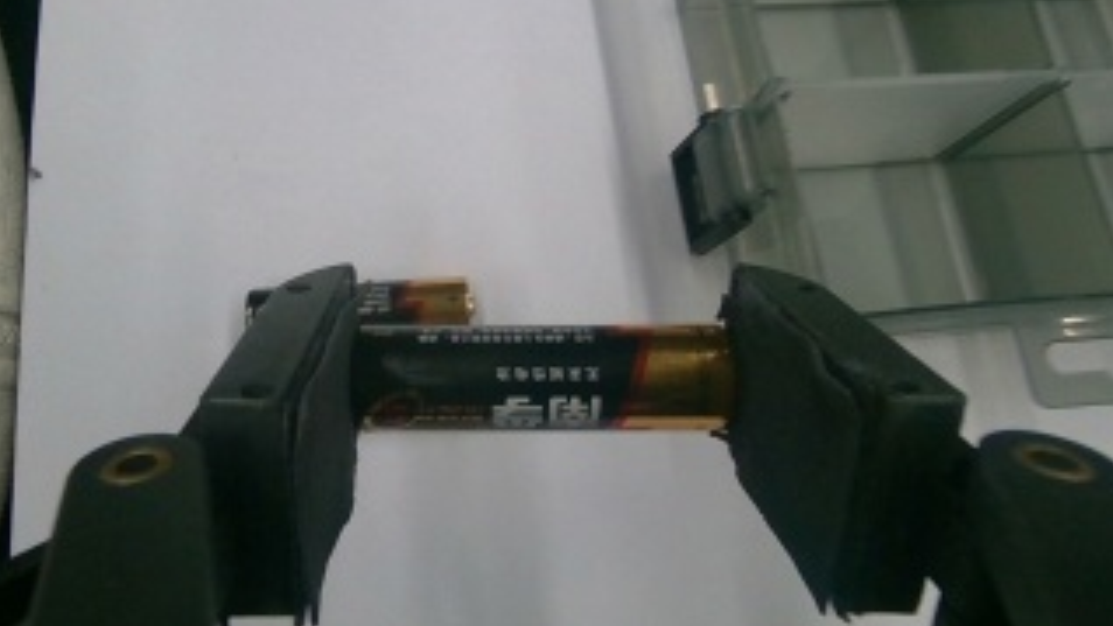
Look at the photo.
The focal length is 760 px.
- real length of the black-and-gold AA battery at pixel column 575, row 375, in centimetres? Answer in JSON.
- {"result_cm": 4.2}
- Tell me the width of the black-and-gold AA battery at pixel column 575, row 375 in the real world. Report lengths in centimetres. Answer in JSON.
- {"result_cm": 1.1}
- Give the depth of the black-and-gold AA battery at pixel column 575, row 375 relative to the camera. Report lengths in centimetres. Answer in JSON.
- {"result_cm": 8.4}
